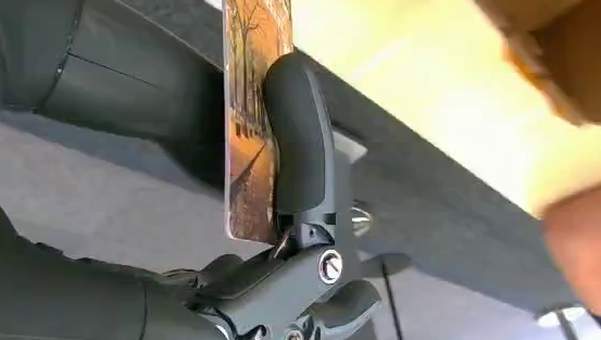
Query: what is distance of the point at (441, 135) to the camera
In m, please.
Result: About 0.42 m from the camera.
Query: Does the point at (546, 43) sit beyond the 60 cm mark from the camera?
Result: No
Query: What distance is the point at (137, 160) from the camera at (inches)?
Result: Somewhere near 62 in.
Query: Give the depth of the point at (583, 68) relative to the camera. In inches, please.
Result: Its depth is about 8 in.
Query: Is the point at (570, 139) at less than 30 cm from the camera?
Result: No
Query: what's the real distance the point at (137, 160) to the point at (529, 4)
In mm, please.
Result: They're about 1499 mm apart.
